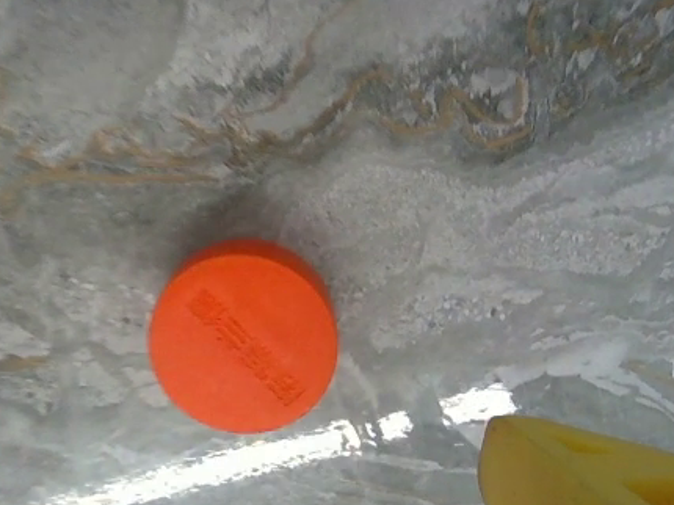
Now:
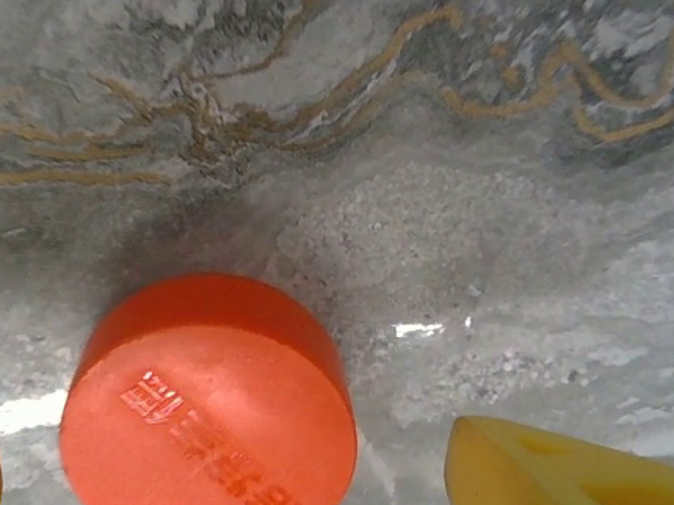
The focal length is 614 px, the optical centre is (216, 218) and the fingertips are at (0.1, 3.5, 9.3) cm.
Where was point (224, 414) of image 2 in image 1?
[253, 320]
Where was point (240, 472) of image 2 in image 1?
[263, 362]
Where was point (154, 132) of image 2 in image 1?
[208, 149]
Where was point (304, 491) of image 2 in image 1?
[305, 376]
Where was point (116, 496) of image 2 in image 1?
[183, 380]
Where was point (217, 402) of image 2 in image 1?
[248, 311]
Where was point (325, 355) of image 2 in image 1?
[316, 283]
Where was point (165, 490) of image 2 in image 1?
[214, 375]
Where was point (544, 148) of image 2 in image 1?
[450, 152]
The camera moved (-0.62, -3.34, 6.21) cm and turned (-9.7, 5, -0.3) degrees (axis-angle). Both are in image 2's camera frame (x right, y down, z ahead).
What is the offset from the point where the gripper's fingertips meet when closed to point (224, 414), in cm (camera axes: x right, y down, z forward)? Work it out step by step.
Match in image 1: (253, 320)
Lens distortion: small
With the camera's turn undone = (253, 320) rotated by (9.7, -5, 0.3) degrees = (199, 215)
Shift in y = 215 − 414 = -199 px
Pixels from centre = 215 − 218 = -3 px
Depth = (focal length × move down − pixels from centre × move ahead) ÷ shift = (614 × (-3.34) − (-3) × 6.21) ÷ (-199) = (-2050.76 − (-18.63)) ÷ (-199) = -2032.13 ÷ (-199) = 10.2 cm
Right of the camera = (x − centre x) × depth ÷ focal length = (224 − 216) × 10.2 ÷ 614 = 0.1 cm
Down from the camera = (y − centre y) × depth ÷ focal length = (414 − 218) × 10.2 ÷ 614 = 3.3 cm
Offset = (right, down, depth) − fingertips = (0.1, 3.3, 10.2) − (0.1, 3.5, 9.3) = (0.0, -0.2, 0.9) cm
Is that point where the fingertips would close? maybe
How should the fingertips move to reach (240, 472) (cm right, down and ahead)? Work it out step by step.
Match in image 1: (263, 362)
Lens distortion: small
With the camera's turn undone = (263, 362) rotated by (9.7, -5, 0.3) degrees = (208, 255)
Shift in y = 255 − 472 = -217 px
Pixels from centre = 255 − 218 = 37 px
Depth = (focal length × move down − pixels from centre × move ahead) ÷ shift = (614 × (-3.34) − 37 × 6.21) ÷ (-217) = (-2050.76 − 229.77) ÷ (-217) = -2280.53 ÷ (-217) = 10.5 cm
Right of the camera = (x − centre x) × depth ÷ focal length = (240 − 216) × 10.5 ÷ 614 = 0.4 cm
Down from the camera = (y − centre y) × depth ÷ focal length = (472 − 218) × 10.5 ÷ 614 = 4.3 cm
Offset = (right, down, depth) − fingertips = (0.4, 4.3, 10.5) − (0.1, 3.5, 9.3) = (0.3, 0.8, 1.2) cm
Is that point where the fingertips would close? maybe
